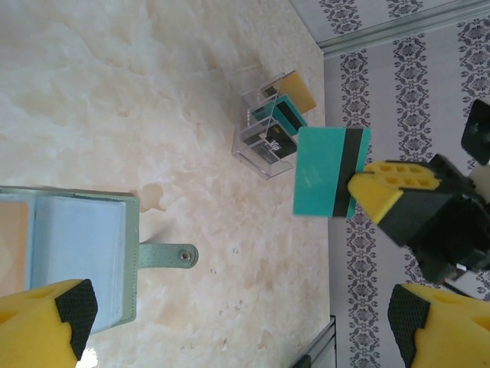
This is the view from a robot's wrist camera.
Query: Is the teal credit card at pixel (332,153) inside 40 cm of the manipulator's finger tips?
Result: yes
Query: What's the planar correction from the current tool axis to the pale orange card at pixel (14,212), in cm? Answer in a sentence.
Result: The alignment correction needed for the pale orange card at pixel (14,212) in gripper coordinates is 13.9 cm left and 2.2 cm down.
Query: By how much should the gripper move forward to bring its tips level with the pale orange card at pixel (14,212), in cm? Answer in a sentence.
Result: For the fingertips to be even with the pale orange card at pixel (14,212), the arm must advance 8.5 cm.
